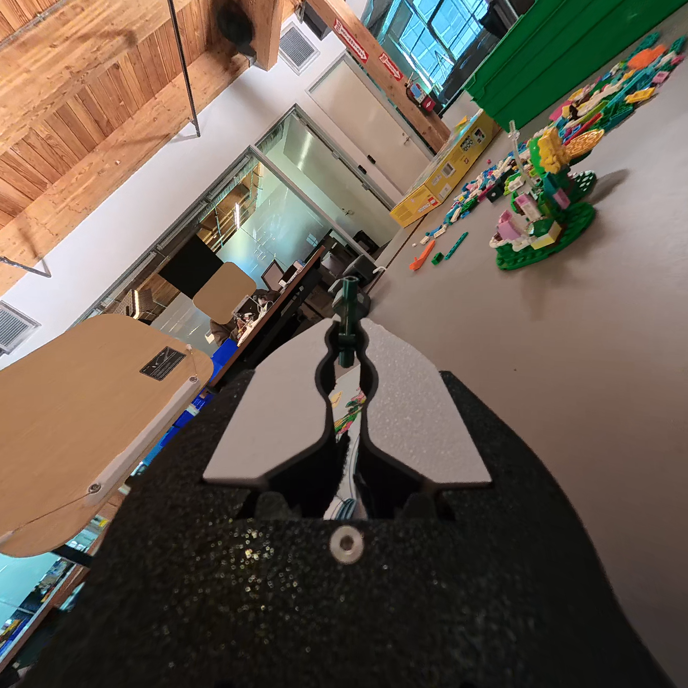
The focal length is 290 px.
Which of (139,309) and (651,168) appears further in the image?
(139,309)

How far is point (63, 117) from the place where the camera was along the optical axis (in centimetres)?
273.4

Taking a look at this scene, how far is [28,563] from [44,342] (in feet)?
8.246

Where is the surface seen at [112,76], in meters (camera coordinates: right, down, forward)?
(-2.292, -2.647, 2.861)

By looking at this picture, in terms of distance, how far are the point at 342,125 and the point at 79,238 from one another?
3.798m

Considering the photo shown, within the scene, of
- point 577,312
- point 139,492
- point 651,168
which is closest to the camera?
point 139,492

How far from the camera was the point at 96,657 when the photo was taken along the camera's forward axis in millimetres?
38

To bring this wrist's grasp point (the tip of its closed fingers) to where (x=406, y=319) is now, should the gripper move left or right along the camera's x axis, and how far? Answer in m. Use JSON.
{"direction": "right", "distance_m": 0.082}

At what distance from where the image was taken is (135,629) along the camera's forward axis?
1.59 inches

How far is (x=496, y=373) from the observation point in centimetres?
19.6

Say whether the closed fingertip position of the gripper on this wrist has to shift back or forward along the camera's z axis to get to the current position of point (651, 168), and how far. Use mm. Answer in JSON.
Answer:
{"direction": "forward", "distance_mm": 63}

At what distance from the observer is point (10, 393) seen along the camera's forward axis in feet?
1.297

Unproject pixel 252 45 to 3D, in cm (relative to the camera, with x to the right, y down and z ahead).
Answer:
(-119.7, -388.6, 376.0)

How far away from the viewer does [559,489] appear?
62 mm

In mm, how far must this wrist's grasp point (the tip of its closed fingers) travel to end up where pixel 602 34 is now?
586

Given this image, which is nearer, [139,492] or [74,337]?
[139,492]

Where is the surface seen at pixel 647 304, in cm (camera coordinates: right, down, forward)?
(15.3, -2.0, 14.6)

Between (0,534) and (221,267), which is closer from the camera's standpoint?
(0,534)

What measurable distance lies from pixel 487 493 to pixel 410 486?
0.016 meters

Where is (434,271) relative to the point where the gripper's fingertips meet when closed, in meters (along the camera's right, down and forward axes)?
(0.131, -0.096, 0.274)

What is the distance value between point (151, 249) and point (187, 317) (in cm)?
90.8

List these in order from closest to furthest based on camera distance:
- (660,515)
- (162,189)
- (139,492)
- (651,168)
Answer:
(139,492), (660,515), (651,168), (162,189)

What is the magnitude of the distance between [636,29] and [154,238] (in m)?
4.225

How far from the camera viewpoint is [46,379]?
0.424 metres

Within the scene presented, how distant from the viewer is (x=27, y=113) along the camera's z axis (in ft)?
6.974

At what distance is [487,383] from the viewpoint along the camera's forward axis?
7.74 inches

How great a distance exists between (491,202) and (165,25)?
14.680 ft
